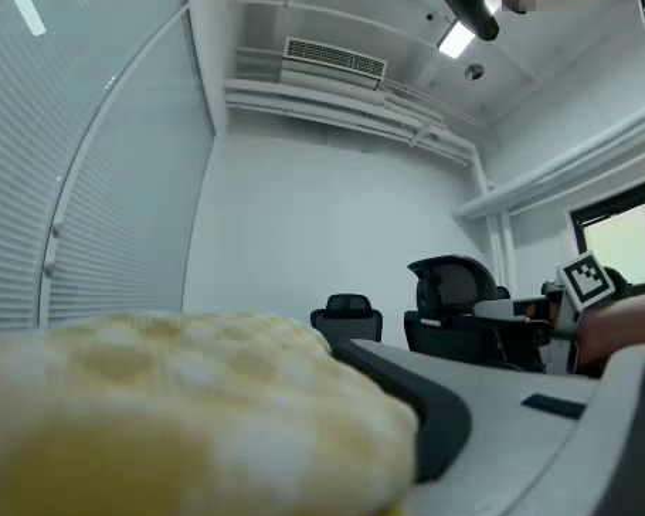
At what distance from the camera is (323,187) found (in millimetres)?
2059

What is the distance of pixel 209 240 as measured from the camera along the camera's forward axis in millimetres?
1623

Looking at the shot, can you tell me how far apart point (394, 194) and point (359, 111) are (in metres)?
0.98

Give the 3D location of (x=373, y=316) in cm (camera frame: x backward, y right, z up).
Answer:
(-152.2, 36.9, -43.1)

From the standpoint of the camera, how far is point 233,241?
170.4 centimetres

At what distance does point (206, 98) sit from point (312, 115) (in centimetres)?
103.8

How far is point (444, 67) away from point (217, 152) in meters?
2.62

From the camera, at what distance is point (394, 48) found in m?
1.59

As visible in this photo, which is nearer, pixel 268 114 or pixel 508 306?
pixel 508 306

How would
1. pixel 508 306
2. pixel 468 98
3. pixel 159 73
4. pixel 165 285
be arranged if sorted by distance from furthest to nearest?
pixel 468 98, pixel 165 285, pixel 159 73, pixel 508 306

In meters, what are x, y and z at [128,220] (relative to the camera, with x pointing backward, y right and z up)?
(-0.698, -0.809, 0.138)

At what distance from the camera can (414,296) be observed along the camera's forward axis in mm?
2092

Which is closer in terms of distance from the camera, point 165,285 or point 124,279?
point 124,279

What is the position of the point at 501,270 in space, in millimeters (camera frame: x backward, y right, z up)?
(-2030, 2015, -179)

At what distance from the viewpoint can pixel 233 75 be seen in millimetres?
1605

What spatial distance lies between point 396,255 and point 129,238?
2103 mm

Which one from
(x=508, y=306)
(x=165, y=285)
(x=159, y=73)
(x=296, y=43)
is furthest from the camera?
(x=296, y=43)

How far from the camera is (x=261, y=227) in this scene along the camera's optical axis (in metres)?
1.81

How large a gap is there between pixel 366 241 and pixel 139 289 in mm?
1818

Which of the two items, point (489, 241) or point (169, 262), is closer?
point (169, 262)

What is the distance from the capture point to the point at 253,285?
1.70 meters

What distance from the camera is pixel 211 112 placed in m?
1.36

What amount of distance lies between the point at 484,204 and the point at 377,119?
1.50 metres
